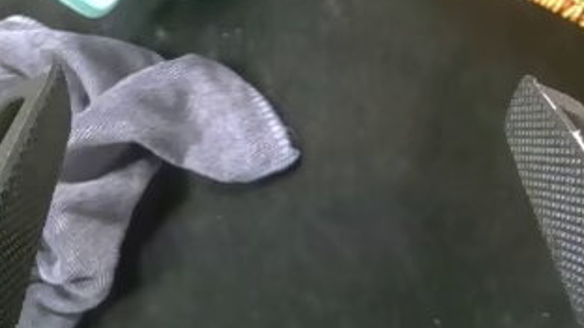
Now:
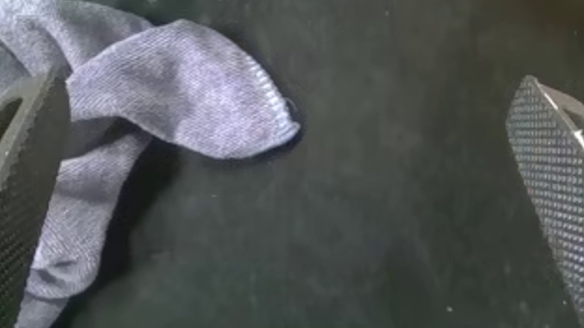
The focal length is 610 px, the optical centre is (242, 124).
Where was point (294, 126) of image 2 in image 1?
[295, 152]
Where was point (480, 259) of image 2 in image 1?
[465, 275]
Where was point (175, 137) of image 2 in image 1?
[184, 162]
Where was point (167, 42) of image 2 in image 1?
[179, 74]
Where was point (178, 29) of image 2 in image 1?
[188, 62]
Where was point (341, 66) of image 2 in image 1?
[337, 98]
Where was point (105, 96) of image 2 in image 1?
[122, 123]
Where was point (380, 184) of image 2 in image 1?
[374, 206]
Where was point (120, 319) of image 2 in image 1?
out of view
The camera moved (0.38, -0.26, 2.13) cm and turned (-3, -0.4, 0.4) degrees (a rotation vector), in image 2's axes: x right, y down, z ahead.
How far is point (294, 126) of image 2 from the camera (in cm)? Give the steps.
Same point in image 1: (295, 152)
Lens distortion: small
Corrected for the turn = (295, 152) rotated by (3, 0.4, -0.4) degrees = (299, 120)
Parallax in y = 120 − 126 = -6 px, too small to triangulate
Estimated depth ≈ 25.0 cm
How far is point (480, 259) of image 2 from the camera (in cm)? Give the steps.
Same point in image 1: (465, 275)
Lens distortion: small
Corrected for the turn = (465, 275) rotated by (3, 0.4, -0.4) degrees = (468, 240)
Parallax in y = 240 − 259 = -19 px
Pixels from centre = 240 − 124 = 116 px
Depth = (focal length × move down − pixels from centre × move ahead) ÷ parallax = (610 × (-0.26) − 116 × 2.13) ÷ (-19) = (-158.6 − 247.08) ÷ (-19) = -405.68 ÷ (-19) = 21.4 cm
